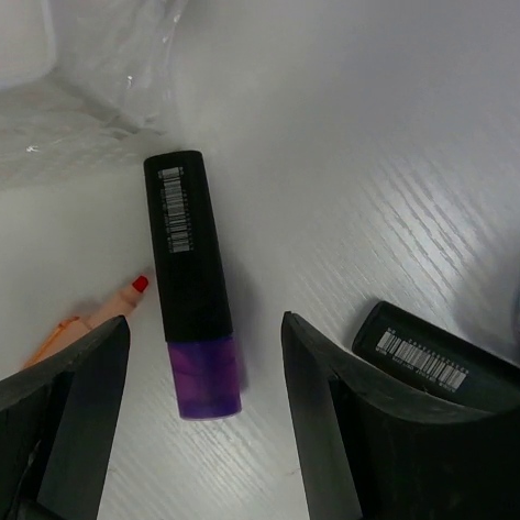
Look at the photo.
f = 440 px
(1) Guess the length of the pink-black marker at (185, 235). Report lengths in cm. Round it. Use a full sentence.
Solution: The true length of the pink-black marker at (185, 235), not its pixel size, is 10 centimetres.
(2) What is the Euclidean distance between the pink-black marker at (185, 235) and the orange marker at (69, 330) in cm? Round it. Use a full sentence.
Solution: The 3D distance between the pink-black marker at (185, 235) and the orange marker at (69, 330) comes to 6 centimetres.
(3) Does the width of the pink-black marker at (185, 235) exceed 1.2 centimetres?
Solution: Yes.
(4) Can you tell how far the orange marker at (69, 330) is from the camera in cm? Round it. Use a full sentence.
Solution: The camera sees the orange marker at (69, 330) at a depth of 18 centimetres.
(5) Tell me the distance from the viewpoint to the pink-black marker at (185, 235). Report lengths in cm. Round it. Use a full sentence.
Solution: Along the camera's viewing axis, the pink-black marker at (185, 235) is 16 centimetres out.
